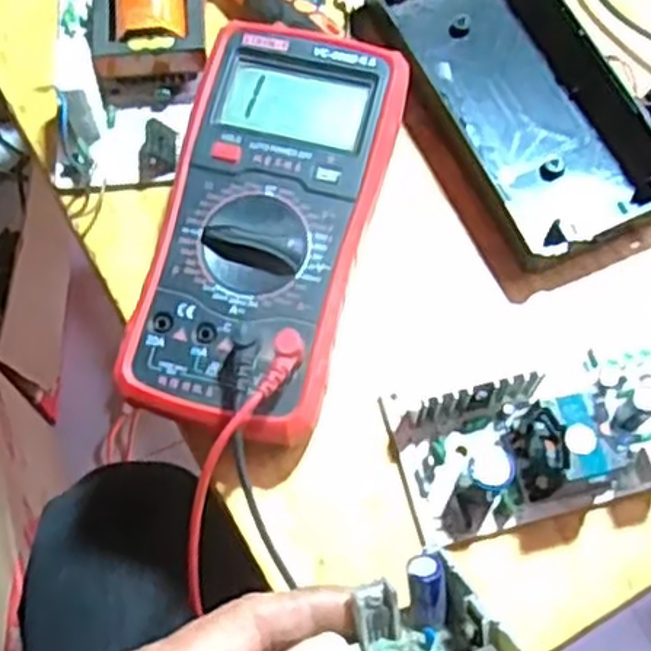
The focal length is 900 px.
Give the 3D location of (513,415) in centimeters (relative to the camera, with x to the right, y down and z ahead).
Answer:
(8.0, 3.8, 38.5)

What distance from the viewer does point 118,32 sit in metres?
0.433

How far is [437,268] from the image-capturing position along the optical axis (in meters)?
0.425

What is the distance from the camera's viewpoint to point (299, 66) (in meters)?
0.410

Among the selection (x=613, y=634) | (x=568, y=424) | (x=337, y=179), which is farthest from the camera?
(x=613, y=634)

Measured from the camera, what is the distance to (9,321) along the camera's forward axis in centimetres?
81.2

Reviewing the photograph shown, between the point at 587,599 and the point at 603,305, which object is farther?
the point at 603,305

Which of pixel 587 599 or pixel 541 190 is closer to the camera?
pixel 587 599

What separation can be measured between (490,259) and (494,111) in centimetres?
8.3

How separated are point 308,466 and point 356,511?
28mm

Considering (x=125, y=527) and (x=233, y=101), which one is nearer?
(x=233, y=101)

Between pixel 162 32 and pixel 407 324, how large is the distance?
18.2cm

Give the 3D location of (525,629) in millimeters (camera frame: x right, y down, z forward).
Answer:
(81, 124, 368)

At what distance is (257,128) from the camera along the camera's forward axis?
40.0 centimetres

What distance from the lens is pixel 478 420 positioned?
1.279 ft

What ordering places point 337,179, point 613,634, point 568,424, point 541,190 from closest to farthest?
1. point 568,424
2. point 337,179
3. point 541,190
4. point 613,634

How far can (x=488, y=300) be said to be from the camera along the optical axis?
0.418 metres

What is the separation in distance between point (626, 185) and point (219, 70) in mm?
201

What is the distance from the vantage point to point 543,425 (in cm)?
35.6

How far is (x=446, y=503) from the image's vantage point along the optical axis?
380 mm

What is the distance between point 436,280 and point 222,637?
193 mm

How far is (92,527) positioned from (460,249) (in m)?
0.230

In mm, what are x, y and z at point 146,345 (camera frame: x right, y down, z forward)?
(-74, 8, 373)
